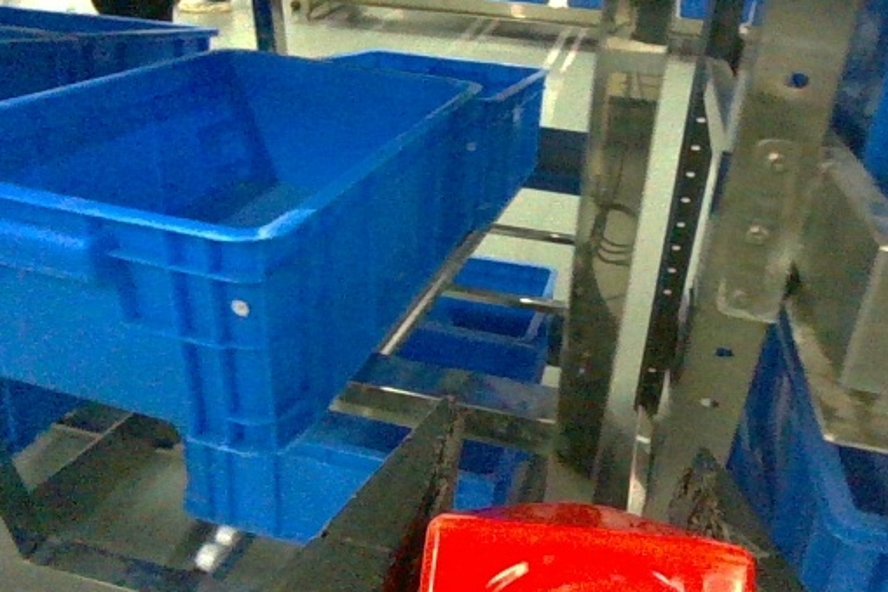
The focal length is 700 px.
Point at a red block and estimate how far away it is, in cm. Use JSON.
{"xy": [588, 573], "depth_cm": 6.3}
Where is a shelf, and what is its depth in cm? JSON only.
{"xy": [780, 147], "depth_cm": 41.6}
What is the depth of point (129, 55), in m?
1.096
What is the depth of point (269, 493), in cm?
86.8
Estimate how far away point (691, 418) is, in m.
0.546
